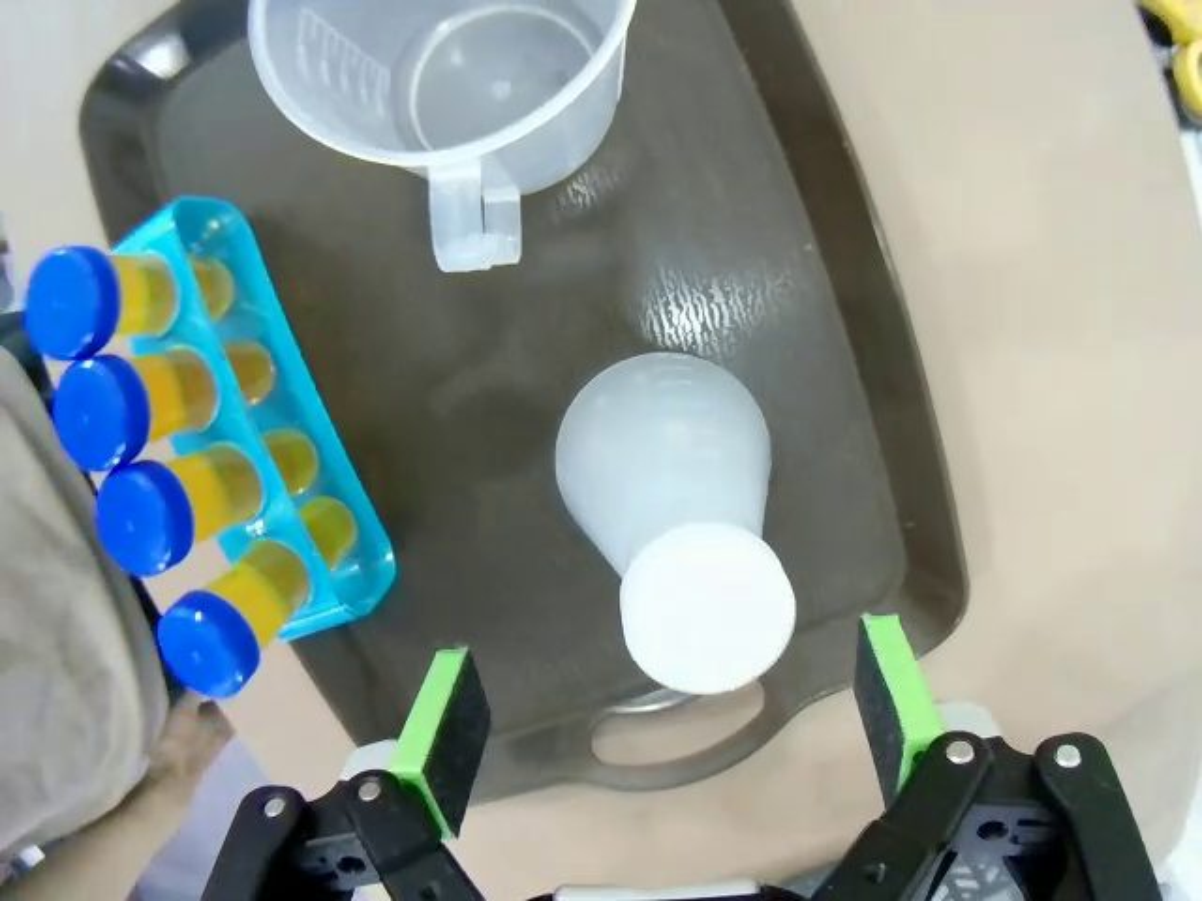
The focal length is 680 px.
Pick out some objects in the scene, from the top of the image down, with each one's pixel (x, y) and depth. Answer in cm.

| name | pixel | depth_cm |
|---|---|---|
| clear plastic measuring cup | [491, 102] | 23.4 |
| dark gray tray | [722, 213] | 24.8 |
| yellow plastic object | [252, 365] | 22.8 |
| yellow plastic object | [181, 389] | 19.2 |
| yellow plastic object | [295, 458] | 24.1 |
| yellow plastic object | [222, 487] | 19.9 |
| yellow plastic object | [331, 526] | 24.8 |
| beige fabric bag | [83, 702] | 31.4 |

